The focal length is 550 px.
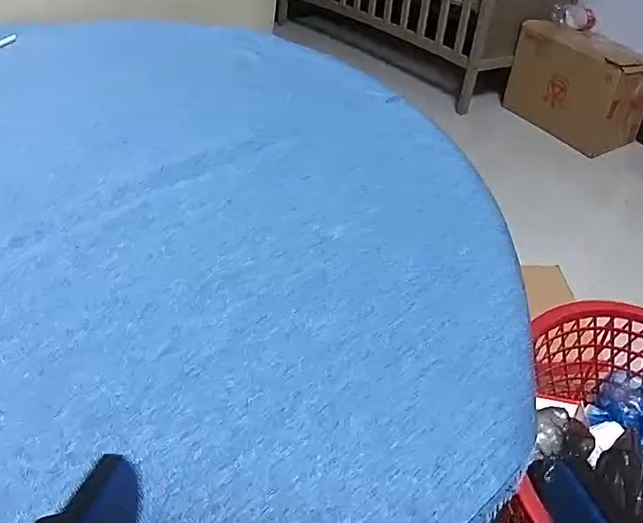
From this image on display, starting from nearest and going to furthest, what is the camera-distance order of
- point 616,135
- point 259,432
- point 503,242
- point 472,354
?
point 259,432 → point 472,354 → point 503,242 → point 616,135

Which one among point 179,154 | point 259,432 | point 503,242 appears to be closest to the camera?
point 259,432

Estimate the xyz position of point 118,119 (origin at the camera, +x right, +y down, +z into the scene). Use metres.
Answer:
(-0.170, -0.121, 0.426)

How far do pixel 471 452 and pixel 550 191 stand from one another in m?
1.59

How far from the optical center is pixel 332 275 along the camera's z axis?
0.30 m

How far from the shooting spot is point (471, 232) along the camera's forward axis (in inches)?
13.36

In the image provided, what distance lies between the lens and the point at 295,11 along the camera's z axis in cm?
261.4

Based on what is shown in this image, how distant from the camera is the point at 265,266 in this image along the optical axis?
0.30 meters

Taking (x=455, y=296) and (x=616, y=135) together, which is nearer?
(x=455, y=296)

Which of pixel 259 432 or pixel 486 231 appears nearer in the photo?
pixel 259 432

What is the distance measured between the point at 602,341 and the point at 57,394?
1.268ft

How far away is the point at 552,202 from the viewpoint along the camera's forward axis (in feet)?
5.18

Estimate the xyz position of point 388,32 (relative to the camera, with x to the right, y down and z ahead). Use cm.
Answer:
(26.8, -95.0, 209.8)

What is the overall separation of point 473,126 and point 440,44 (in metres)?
0.35

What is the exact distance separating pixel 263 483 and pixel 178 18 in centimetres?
78.3

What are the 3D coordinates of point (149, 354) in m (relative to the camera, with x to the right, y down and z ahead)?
(-0.082, 0.043, 0.246)

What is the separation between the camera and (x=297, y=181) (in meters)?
0.37

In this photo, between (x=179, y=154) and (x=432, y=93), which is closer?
(x=179, y=154)

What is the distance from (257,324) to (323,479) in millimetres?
89

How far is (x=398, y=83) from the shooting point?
82.90 inches

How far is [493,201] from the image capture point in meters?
0.38

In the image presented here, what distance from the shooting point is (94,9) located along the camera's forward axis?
69.4 centimetres

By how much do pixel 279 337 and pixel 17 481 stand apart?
14.0 cm
